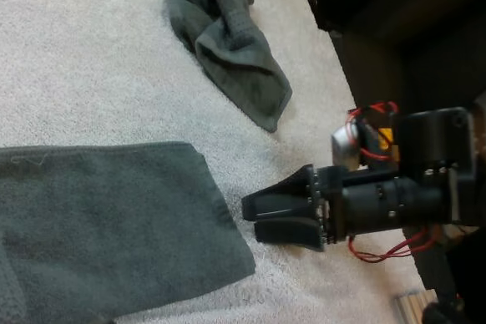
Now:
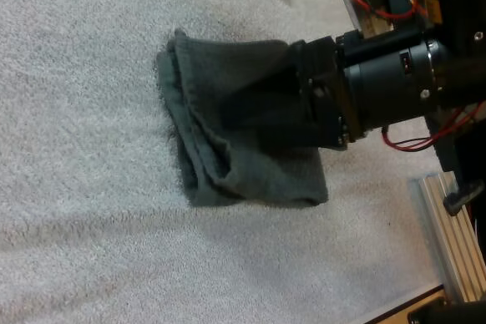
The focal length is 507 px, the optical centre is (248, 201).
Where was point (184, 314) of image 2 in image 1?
out of view
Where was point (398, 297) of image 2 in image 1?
out of view
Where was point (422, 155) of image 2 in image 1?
[403, 274]
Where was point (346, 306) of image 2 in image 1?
out of view
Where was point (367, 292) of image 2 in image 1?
out of view
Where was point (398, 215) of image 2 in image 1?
out of view
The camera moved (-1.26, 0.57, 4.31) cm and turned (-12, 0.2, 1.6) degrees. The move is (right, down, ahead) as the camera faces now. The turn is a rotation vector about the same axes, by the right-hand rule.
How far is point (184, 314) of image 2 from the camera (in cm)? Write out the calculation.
Same point in image 1: out of view, so can't triangulate
Depth ≈ 34.3 cm
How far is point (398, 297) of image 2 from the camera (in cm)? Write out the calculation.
Same point in image 1: out of view, so can't triangulate
Depth ≈ 52.8 cm
